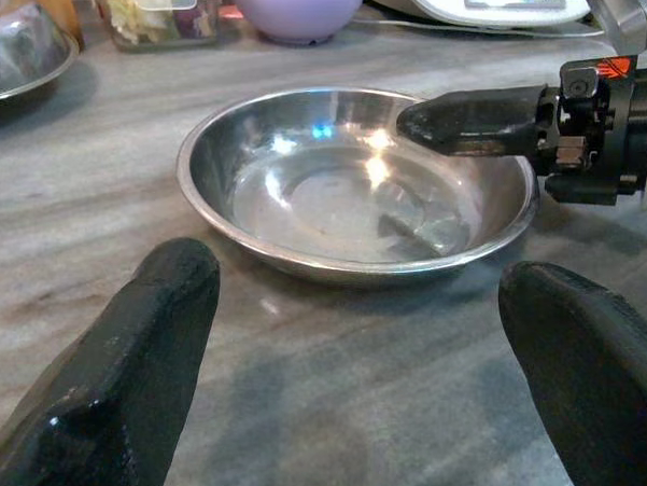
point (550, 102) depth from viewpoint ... 174 mm
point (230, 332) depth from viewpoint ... 151 mm
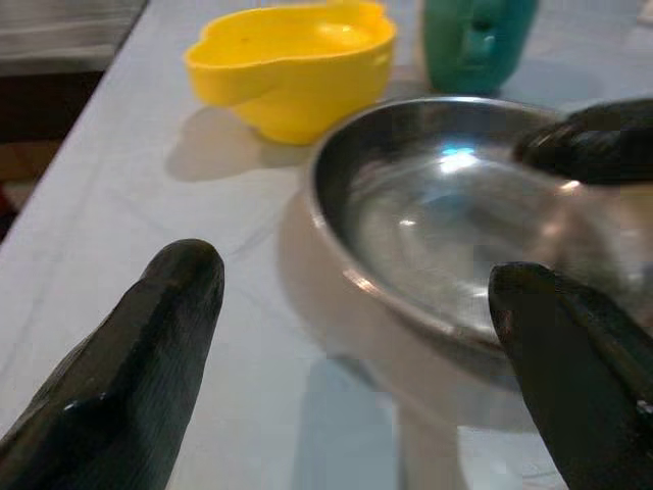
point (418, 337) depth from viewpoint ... 146 mm
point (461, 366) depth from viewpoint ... 138 mm
